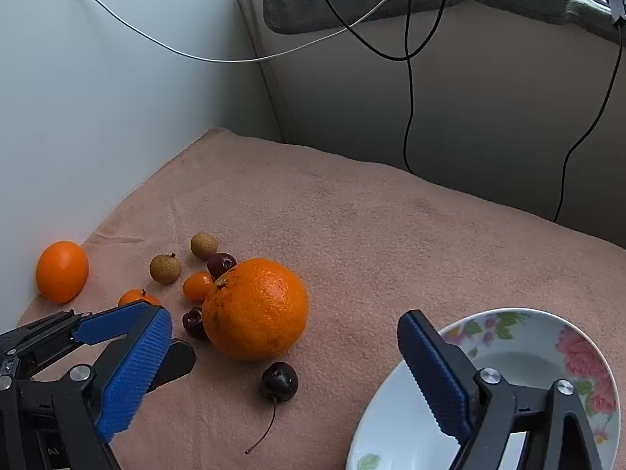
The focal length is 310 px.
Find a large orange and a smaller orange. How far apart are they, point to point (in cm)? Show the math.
Large orange: at (256, 309), depth: about 17.4 cm
Smaller orange: at (198, 284), depth: about 24.4 cm
Difference in the image plane: about 5.4 cm
Depth difference = 24.4 - 17.4 = 7.0 cm
Total distance = sqrt(difference in the image plane^2 + depth difference^2) = sqrt(5.4^2 + 7.0^2) = 8.8 cm
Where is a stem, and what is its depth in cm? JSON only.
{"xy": [250, 450], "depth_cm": 15.5}
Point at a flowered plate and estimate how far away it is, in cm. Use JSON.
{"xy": [402, 456], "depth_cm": 12.3}
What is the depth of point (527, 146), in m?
0.27
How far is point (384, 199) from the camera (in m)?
0.27
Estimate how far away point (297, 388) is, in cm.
17.5
